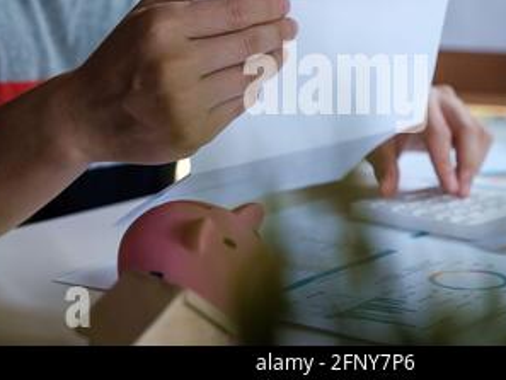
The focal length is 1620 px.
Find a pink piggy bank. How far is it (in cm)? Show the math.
Location: (195, 247)
Opposite edges: (120, 244), (264, 251)
Size in pixels = √((264 − 120)² + (251 − 244)²) = 144 px
Actual size ≈ 8.3 cm
Distance = focal length × actual size / size in pixels = 1620 × 8.3 / 144 = 93.4 cm
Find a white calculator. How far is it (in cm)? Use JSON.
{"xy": [472, 210], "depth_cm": 117.0}
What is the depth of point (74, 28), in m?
1.503
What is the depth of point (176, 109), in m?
0.972
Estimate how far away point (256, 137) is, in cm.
104.3
